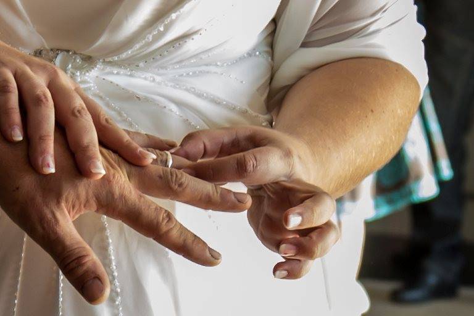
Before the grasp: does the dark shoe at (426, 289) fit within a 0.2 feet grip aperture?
no
